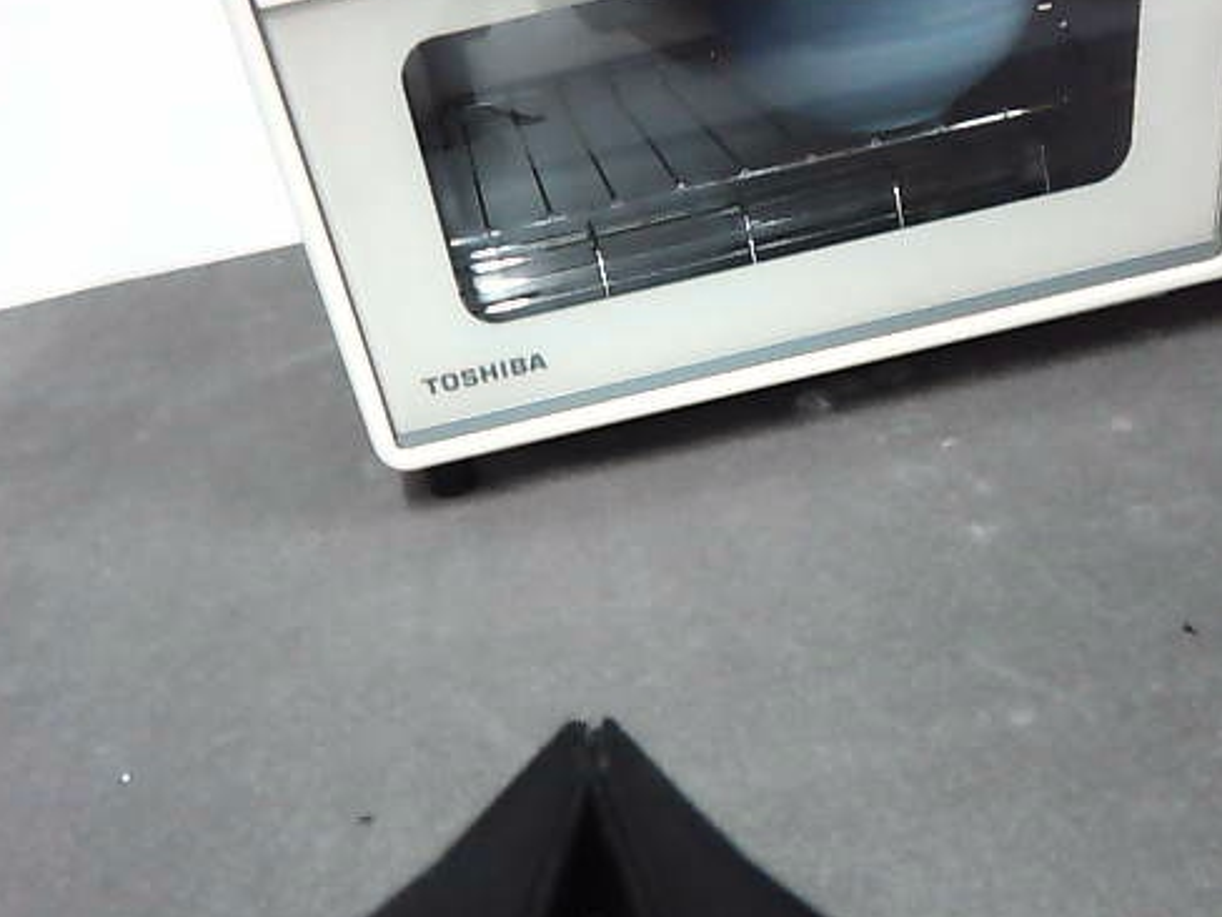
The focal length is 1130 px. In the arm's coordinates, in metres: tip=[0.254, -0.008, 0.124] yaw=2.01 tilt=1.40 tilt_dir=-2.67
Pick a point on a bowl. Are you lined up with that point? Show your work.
Bowl: pixel (870, 26)
Going straight down, the gripper lands: below the picture
Error right in the picture ≈ 0.090 m
Error up in the picture ≈ 0.266 m
Picture right, in the arm's axes = (cos(yaw), sin(yaw)) = (cos(2.01), sin(2.01)) = (-0.425, 0.905)
Picture up, in the arm's axes = (-sin(yaw), cos(yaw)) = (-0.905, -0.425)
Move = error right × picture right + error up × picture up = 0.090 × (-0.425, 0.905) + 0.266 × (-0.905, -0.425) = (-0.279, -0.032) m
Goal = tip + move = (0.254, -0.008) + (-0.279, -0.032) = (-0.025, -0.040) m
Length of the move = √((-0.279)² + (-0.032)²) = 0.281 m
Lined up (within 0.02 m)? 0.281 ≥ 0.02, so no
